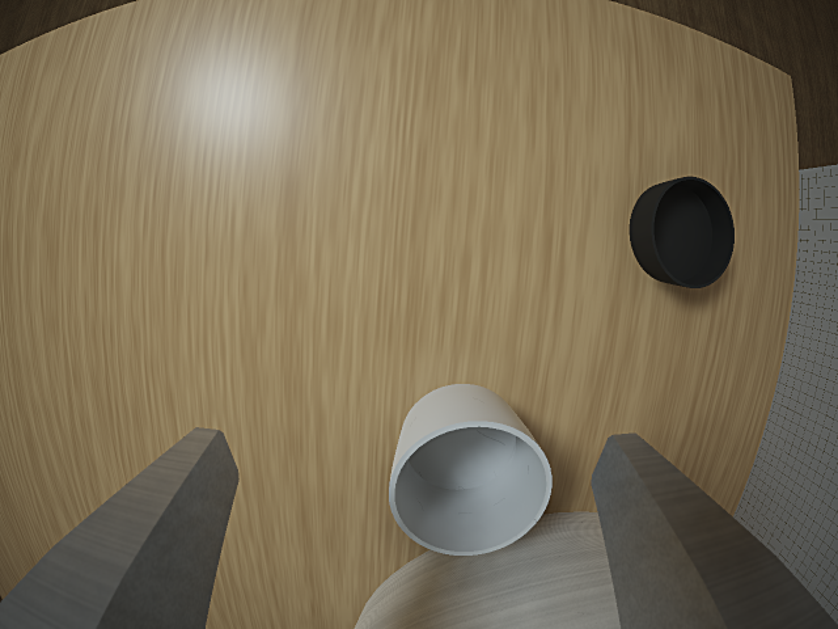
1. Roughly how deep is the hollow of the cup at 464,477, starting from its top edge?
1.6 in
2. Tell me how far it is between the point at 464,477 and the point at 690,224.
6.1 in
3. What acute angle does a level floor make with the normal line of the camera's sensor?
81°
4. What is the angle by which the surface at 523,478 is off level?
87°
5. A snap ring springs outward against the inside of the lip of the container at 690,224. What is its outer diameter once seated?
1.8 in
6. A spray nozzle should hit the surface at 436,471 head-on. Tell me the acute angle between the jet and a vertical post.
0°
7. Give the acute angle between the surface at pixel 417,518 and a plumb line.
2°
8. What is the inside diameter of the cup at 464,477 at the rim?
2.1 in
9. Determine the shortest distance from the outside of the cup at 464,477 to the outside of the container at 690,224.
3.3 in
